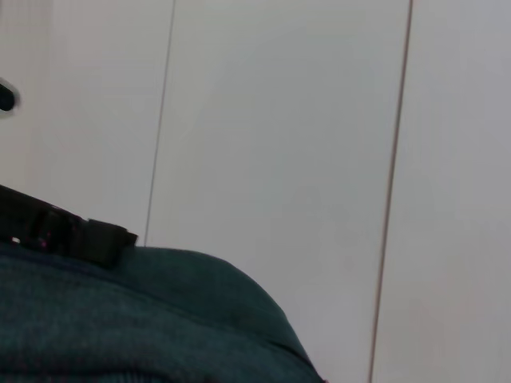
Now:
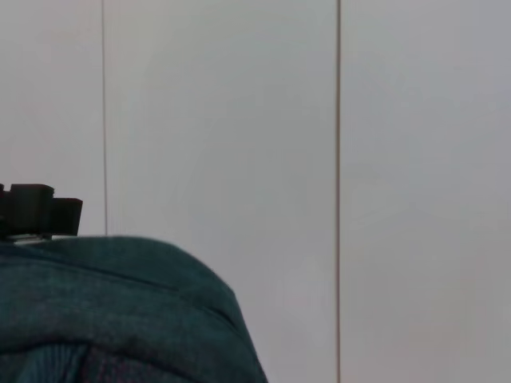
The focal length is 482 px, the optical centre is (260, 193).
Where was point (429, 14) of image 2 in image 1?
[500, 75]
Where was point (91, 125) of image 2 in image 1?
[146, 143]
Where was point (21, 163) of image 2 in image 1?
[73, 171]
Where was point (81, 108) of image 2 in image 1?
[139, 126]
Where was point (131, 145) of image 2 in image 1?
[182, 166]
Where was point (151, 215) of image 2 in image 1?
[192, 236]
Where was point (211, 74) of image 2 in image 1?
[271, 108]
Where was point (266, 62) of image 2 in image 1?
[327, 102]
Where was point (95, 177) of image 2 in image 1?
[143, 193]
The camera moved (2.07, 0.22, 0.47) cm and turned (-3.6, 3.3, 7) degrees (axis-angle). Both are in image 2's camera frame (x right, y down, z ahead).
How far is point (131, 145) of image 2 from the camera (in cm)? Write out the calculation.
Same point in image 1: (182, 166)
Lens distortion: small
Corrected for the turn = (182, 166) rotated by (3.6, -3.3, -7) degrees = (148, 147)
Disparity in x = 148 - 131 = 17 px
Pixels from centre = 148 - 260 = -112 px
Depth = (focal length × move right - pixels from centre × move ahead) / disparity = (482 × 2.07 - (-112) × 0.47) / 17 = (997.74 - (-52.64)) / 17 = 1050.38 / 17 = 61.8 cm
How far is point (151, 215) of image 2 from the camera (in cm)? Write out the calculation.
Same point in image 1: (192, 236)
Lens distortion: small
Corrected for the turn = (192, 236) rotated by (3.6, -3.3, -7) degrees = (168, 216)
Disparity in x = 168 - 151 = 17 px
Pixels from centre = 168 - 260 = -92 px
Depth = (focal length × move right - pixels from centre × move ahead) / disparity = (482 × 2.07 - (-92) × 0.47) / 17 = (997.74 - (-43.24)) / 17 = 1040.98 / 17 = 61.2 cm
